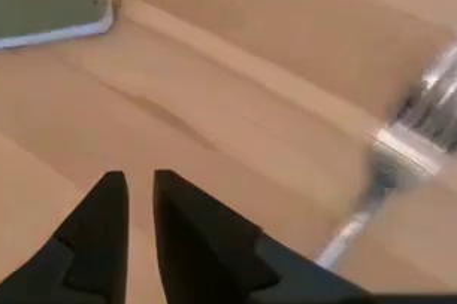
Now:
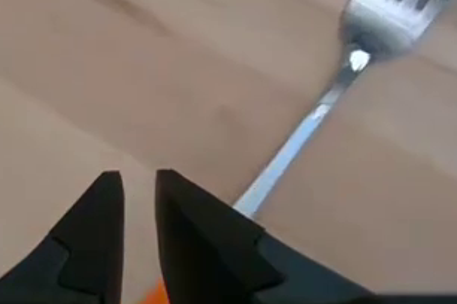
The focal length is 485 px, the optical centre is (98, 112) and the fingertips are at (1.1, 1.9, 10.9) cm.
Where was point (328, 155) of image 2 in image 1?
[357, 270]
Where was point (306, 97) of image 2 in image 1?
[337, 214]
